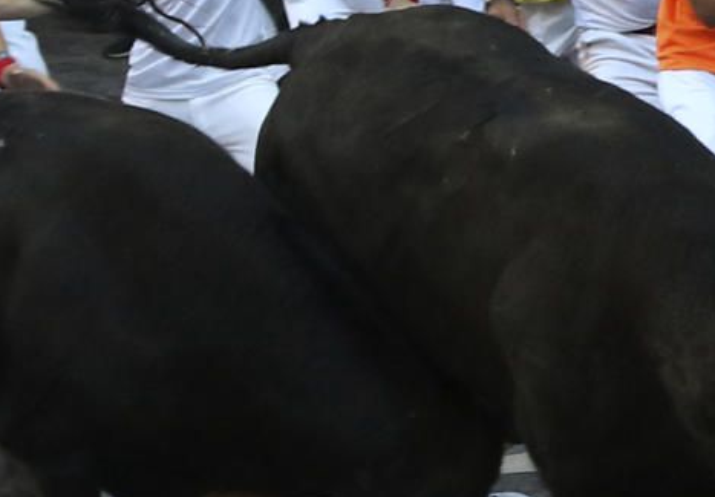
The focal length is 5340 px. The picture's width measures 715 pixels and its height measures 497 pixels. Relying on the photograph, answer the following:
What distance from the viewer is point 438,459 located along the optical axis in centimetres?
1329

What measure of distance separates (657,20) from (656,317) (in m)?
5.21

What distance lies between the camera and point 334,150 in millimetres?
13588

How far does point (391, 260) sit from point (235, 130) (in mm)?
4437

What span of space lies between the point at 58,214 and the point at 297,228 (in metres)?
0.78

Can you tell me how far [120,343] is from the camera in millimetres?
13009

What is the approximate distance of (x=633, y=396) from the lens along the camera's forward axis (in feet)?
39.6

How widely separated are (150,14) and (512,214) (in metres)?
3.48

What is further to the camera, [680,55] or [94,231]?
[680,55]

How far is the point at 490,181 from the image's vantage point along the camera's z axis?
12.8 metres

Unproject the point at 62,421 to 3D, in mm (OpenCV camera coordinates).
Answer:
(-724, 424, 13097)

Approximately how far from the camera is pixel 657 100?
1713cm

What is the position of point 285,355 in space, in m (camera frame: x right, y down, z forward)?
(-0.18, 0.27, 13.21)

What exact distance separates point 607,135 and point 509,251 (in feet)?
1.26

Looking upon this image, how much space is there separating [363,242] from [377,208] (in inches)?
4.5

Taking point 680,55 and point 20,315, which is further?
point 680,55

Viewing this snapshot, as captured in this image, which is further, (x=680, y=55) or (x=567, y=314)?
(x=680, y=55)

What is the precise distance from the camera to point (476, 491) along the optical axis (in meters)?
13.3

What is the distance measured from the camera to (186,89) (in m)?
17.8

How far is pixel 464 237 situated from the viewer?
1283 centimetres

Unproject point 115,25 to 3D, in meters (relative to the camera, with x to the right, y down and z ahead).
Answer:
(-0.71, -0.66, 15.74)
